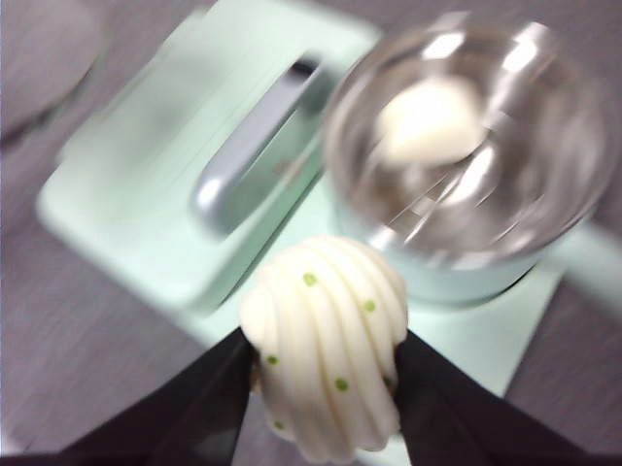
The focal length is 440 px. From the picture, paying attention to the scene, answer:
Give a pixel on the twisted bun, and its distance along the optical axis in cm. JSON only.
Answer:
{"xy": [326, 340], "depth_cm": 10.0}

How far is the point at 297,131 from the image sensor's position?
318 millimetres

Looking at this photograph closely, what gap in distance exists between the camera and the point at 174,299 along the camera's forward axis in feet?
0.93

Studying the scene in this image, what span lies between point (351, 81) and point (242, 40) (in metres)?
0.14

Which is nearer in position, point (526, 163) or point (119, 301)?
point (526, 163)

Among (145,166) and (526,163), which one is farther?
(145,166)

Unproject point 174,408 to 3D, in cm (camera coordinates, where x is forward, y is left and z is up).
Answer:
(7.9, 2.6, -3.2)

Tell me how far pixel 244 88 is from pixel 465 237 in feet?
0.66

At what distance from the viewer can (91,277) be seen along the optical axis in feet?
1.28

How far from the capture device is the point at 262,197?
30.2 centimetres

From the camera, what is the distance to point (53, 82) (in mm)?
499

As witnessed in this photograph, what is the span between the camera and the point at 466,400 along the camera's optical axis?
80mm

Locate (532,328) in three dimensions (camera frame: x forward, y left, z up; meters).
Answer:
(0.281, -0.136, -0.062)

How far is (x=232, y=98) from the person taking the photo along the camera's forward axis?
342 mm

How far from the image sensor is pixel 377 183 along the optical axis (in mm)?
290

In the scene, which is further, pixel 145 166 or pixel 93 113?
pixel 93 113

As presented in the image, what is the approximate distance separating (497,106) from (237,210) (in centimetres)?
18.0

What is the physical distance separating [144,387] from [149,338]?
1.52 inches
